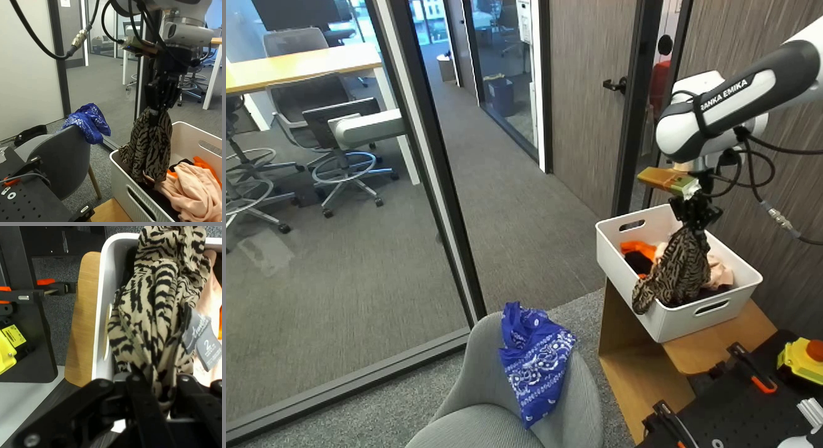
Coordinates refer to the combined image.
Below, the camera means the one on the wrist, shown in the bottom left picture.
[request] Which is further into the scene, the spot at pixel <131, 380> or the spot at pixel <0, 403>?
[reply] the spot at pixel <0, 403>
[request] Give an estimate of the distance between the spot at pixel <26, 235> and the spot at pixel <0, 403>. Give it in mm.
[reply] 852mm
[request] The spot at pixel <26, 235> closer than the spot at pixel <90, 389>? Return a boolean.
[reply] false
[request] The spot at pixel <111, 421> is how far from the spot at pixel <142, 362> in mm?
[reply] 37mm
[request] Depth reading at the spot at pixel <205, 405> in mm?
[reply] 96mm
[request] What's the camera's distance to the spot at pixel <111, 421> in mm?
[reply] 122mm
